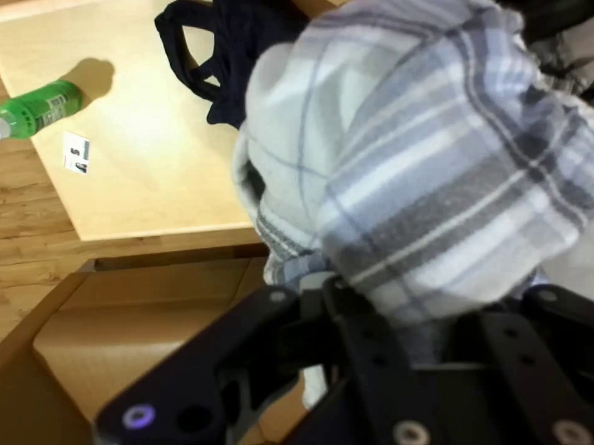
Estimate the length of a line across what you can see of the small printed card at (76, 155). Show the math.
Real size ≈ 8.0 cm
Edge pixels: (76, 135), (76, 172)
Size in pixels = 172 − 135 = 37 px
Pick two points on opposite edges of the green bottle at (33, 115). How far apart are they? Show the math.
Real size ≈ 6.1 cm
Edge pixels: (22, 95), (41, 129)
Size in pixels = √((41 − 22)² + (129 − 95)²) = 39 px
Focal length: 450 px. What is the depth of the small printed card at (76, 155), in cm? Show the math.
Depth = focal length × real size ÷ size in pixels = 450 × 8.0 ÷ 37 = 97.3 cm
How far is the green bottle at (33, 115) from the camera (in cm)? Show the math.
Depth = focal length × real size ÷ size in pixels = 450 × 6.1 ÷ 39 = 70.4 cm
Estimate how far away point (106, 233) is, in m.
1.033
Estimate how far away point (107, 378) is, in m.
1.297
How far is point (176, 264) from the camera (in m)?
1.600
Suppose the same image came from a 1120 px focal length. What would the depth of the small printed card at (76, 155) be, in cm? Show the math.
Depth = focal length × real size ÷ size in pixels = 1120 × 8.0 ÷ 37 = 242.2 cm
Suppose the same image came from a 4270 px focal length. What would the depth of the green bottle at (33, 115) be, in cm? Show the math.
Depth = focal length × real size ÷ size in pixels = 4270 × 6.1 ÷ 39 = 667.9 cm
